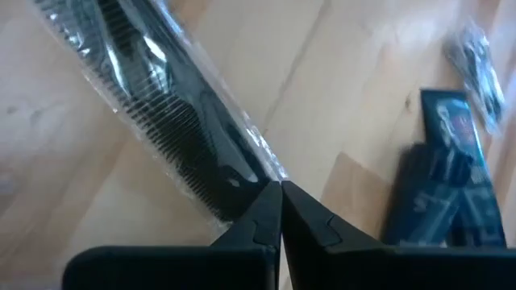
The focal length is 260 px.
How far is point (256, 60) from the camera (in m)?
0.11
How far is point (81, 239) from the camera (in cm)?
8.5
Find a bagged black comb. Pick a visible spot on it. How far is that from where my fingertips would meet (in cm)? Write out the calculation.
Where the fingertips would meet: at (283, 192), depth ≈ 11.0 cm
Bagged black comb: at (124, 35), depth ≈ 8.8 cm
Ahead = object depth - fingertip depth = 8.8 - 11.0 = -2.2 cm
Right of the fingertips ≈ -5.6 cm
Down from the fingertips ≈ -5.7 cm
Distance = √(ahead² + right² + down²) = √((-2.2)² + (-5.6)² + (-5.7)²) = 8.3 cm
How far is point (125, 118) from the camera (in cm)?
8.9
